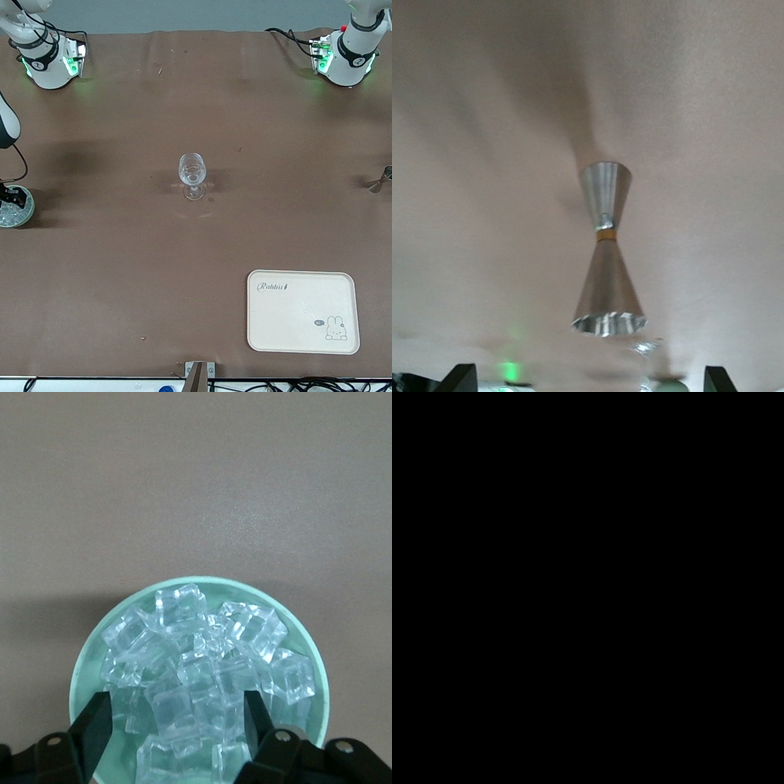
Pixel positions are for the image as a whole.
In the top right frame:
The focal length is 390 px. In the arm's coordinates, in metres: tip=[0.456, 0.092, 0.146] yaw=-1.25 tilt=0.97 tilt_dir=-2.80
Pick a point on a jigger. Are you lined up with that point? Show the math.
Jigger: pixel (608, 253)
Spot straight below the gripper: (587, 121)
Error right in the picture ≈ 0.010 m
Error up in the picture ≈ -0.052 m
Picture right, in the arm's axes = (cos(yaw), sin(yaw)) = (cos(-1.25), sin(-1.25)) = (0.315, -0.949)
Picture up, in the arm's axes = (-sin(yaw), cos(yaw)) = (0.949, 0.315)
Move = error right × picture right + error up × picture up = 0.010 × (0.315, -0.949) + (-0.052) × (0.949, 0.315) = (-0.046, -0.026) m
New position = tip + move = (0.456, 0.092) + (-0.046, -0.026) = (0.410, 0.066) m
Length of the move = √((-0.046)² + (-0.026)²) = 0.053 m
Lined up (within 0.02 m)? 0.053 ≥ 0.02, so no
